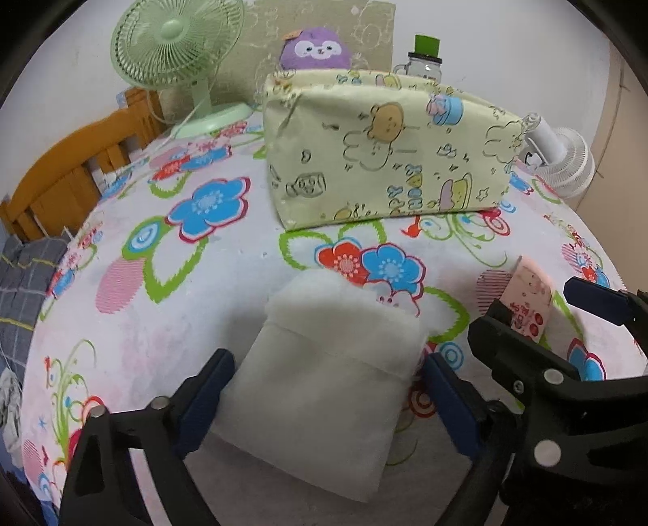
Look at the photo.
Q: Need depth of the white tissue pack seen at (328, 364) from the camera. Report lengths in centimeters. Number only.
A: 9.6
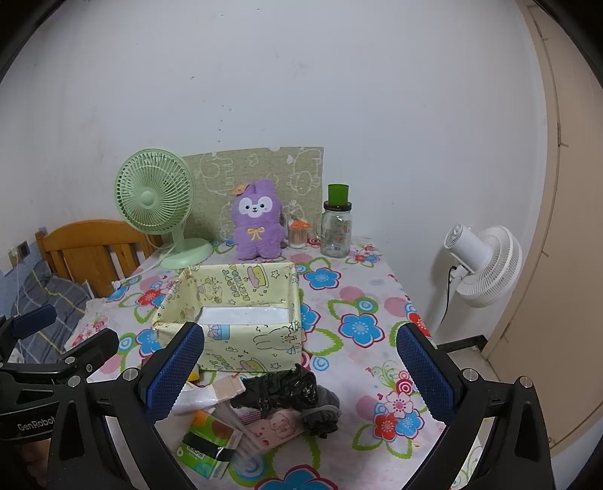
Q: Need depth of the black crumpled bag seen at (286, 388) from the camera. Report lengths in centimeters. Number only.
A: 21.9
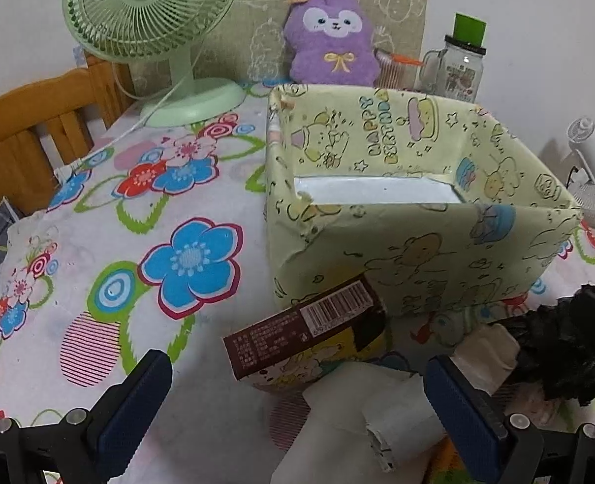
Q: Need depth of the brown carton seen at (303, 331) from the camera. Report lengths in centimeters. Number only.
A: 12.5
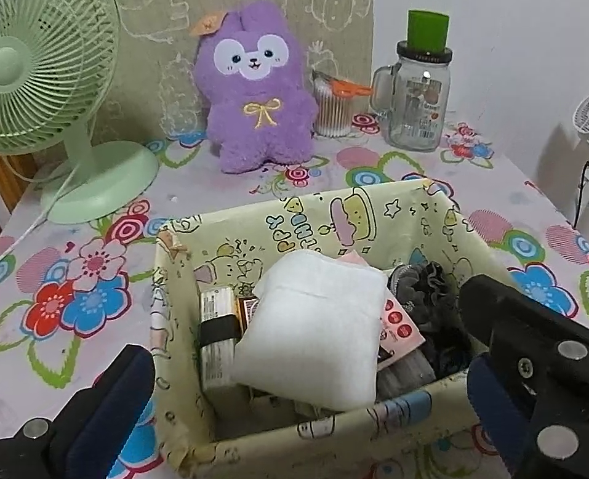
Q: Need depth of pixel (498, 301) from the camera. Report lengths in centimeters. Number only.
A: 9.0
